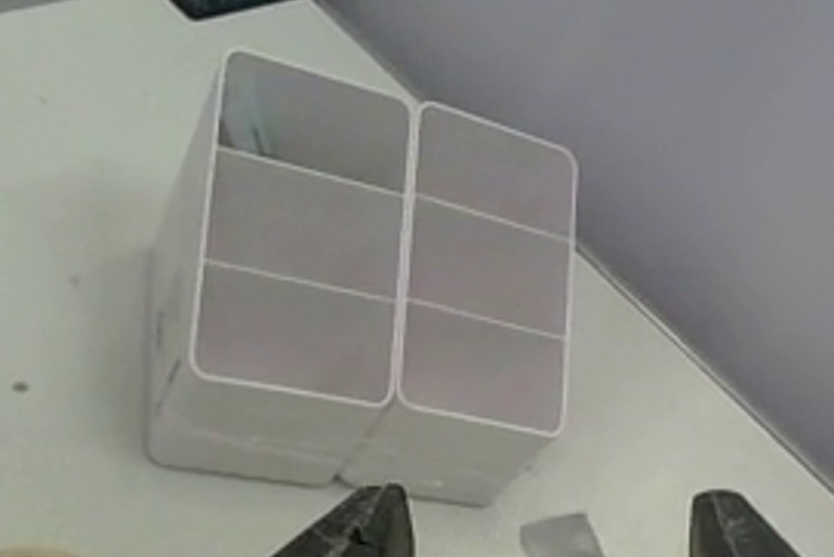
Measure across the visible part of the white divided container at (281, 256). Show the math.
Actual span ≈ 19.5 cm
Edges: (262, 476), (292, 68)
Span in pixels = √((292 - 262)² + (476 - 68)²) = 409 px
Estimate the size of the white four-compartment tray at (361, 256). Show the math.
Actual span ≈ 20.7 cm
Edges: (156, 253), (571, 304)
Span in pixels = √((571 - 156)² + (304 - 253)²) = 418 px
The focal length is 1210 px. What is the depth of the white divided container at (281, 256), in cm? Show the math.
Depth = focal length × actual span / span in pixels = 1210 × 19.5 / 409 = 57.7 cm
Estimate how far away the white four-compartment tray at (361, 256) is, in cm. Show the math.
Depth = focal length × actual span / span in pixels = 1210 × 20.7 / 418 = 59.9 cm
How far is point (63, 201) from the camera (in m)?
0.627
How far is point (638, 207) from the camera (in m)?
0.871
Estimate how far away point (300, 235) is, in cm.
57.3
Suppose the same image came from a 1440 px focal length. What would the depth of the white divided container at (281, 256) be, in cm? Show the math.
Depth = focal length × actual span / span in pixels = 1440 × 19.5 / 409 = 68.7 cm
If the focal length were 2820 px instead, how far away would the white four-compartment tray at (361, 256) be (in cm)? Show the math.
Depth = focal length × actual span / span in pixels = 2820 × 20.7 / 418 = 139.7 cm
